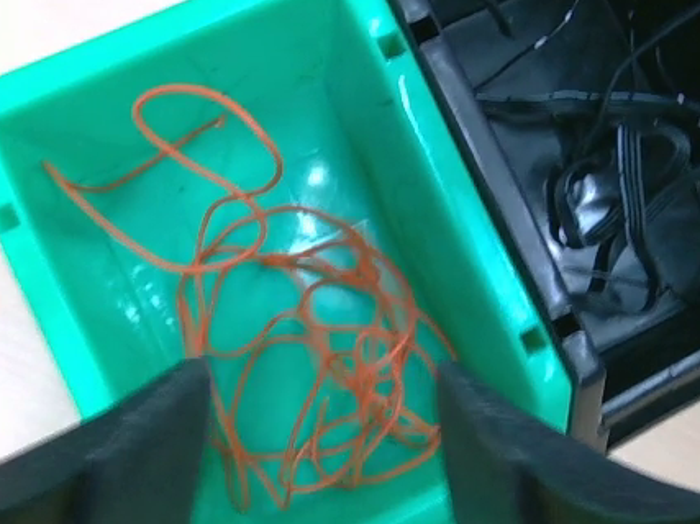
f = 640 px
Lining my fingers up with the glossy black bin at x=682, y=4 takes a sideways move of 4.8 in to the right.
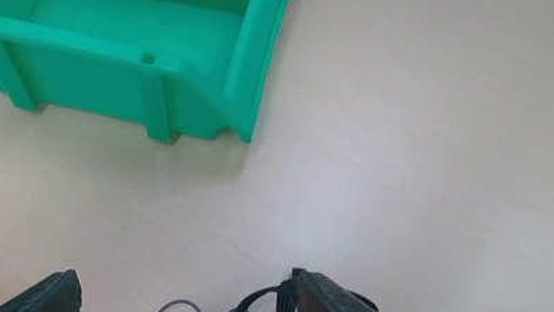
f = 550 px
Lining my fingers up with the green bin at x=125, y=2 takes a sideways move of 2.0 in to the left.
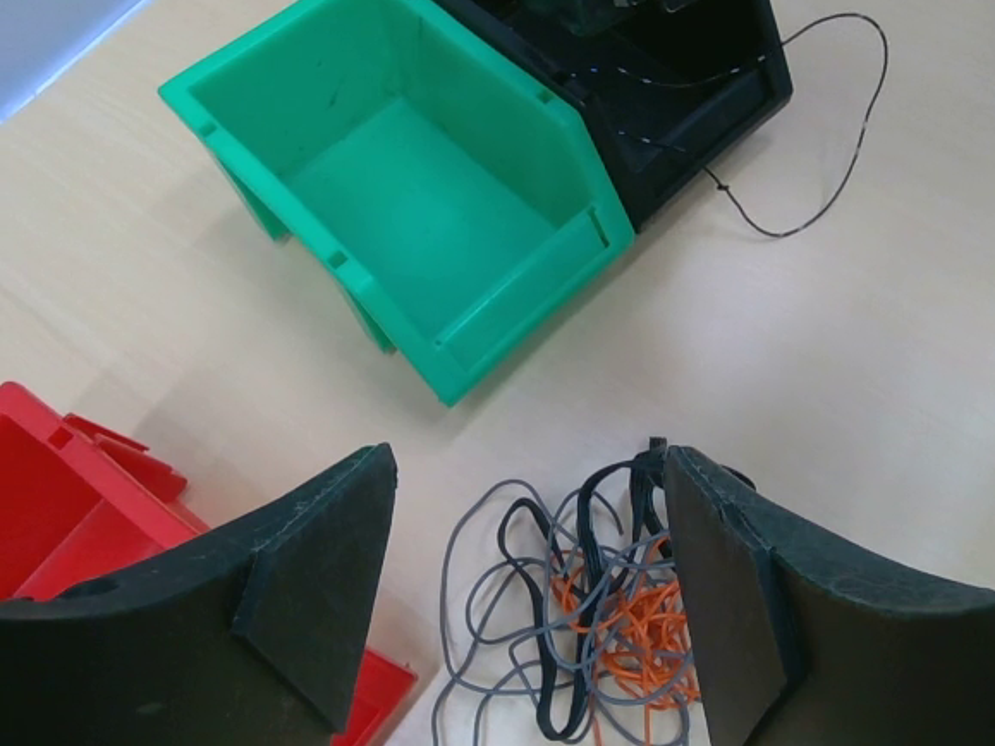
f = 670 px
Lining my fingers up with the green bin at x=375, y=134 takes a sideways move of 3.7 in to the left.
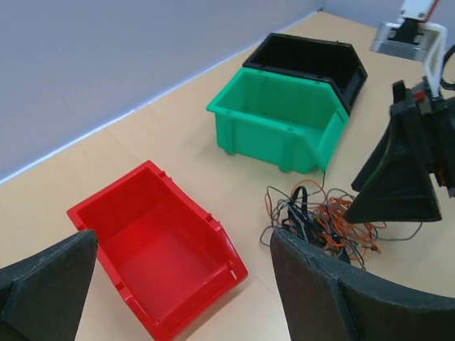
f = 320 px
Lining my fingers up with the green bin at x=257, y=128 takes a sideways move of 3.6 in to the right.
